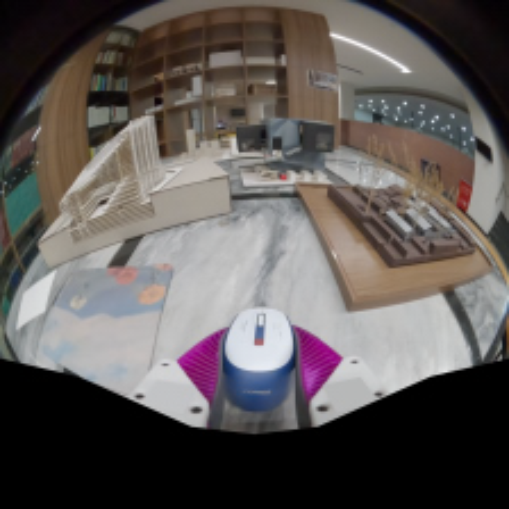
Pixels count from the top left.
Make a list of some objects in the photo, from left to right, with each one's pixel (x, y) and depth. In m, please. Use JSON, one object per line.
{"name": "white architectural model", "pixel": [114, 187], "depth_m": 0.397}
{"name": "computer monitor", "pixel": [251, 139], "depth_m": 0.589}
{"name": "computer monitor", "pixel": [314, 137], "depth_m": 0.482}
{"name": "wooden board", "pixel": [364, 280], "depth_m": 0.247}
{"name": "brown architectural model", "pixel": [401, 230], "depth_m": 0.293}

